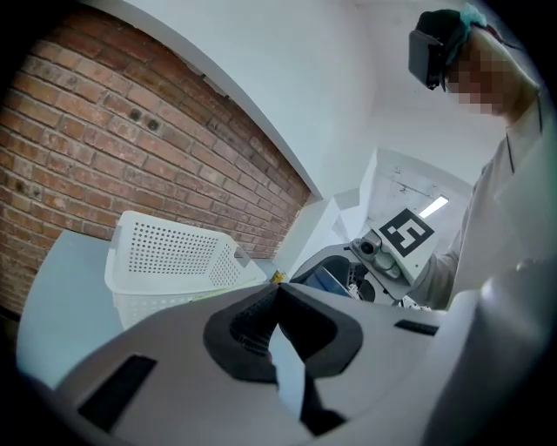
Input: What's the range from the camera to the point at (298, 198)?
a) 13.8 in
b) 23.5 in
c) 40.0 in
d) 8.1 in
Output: c
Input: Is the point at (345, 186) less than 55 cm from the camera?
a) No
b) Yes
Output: a
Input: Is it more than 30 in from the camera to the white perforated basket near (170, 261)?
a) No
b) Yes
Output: a
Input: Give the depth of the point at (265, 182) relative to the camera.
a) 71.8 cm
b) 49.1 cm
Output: a
